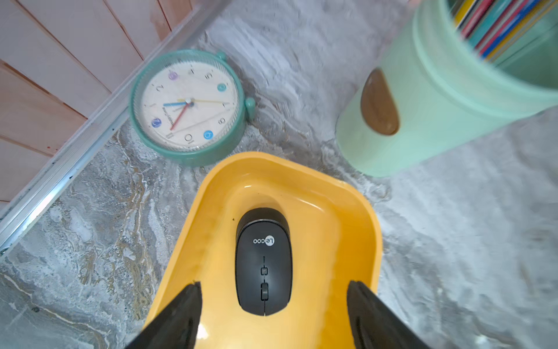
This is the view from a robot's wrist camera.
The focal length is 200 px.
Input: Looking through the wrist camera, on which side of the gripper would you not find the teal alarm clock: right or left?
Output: Right.
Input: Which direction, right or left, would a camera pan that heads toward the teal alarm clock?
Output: Left.
